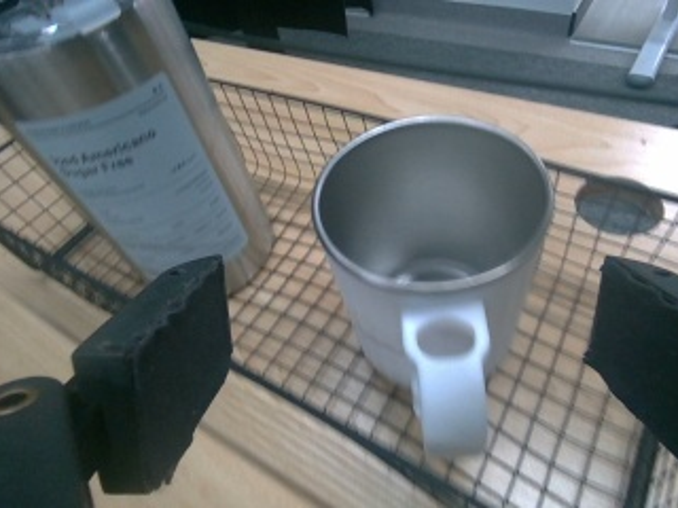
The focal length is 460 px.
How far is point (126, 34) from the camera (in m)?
0.166
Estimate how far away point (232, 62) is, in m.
0.464
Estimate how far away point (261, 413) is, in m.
0.232
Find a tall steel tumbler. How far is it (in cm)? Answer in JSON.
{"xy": [121, 136], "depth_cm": 18.4}
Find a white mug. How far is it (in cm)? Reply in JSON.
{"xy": [431, 244], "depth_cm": 25.3}
